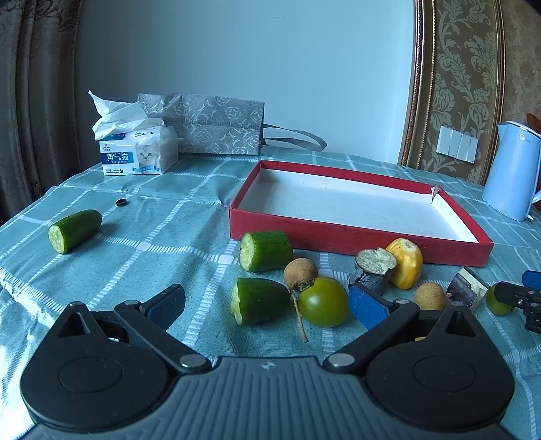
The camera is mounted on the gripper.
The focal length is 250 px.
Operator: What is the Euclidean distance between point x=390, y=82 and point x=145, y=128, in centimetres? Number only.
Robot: 72.9
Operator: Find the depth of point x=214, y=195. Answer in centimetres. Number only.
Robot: 34.1
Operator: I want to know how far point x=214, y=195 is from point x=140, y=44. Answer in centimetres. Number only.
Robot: 78.9
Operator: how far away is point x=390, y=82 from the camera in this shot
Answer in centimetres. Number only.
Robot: 65.3
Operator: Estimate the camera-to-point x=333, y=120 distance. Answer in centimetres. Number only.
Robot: 74.5
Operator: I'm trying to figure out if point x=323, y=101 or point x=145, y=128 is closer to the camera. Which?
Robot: point x=145, y=128
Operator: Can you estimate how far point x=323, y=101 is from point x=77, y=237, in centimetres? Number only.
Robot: 75.0
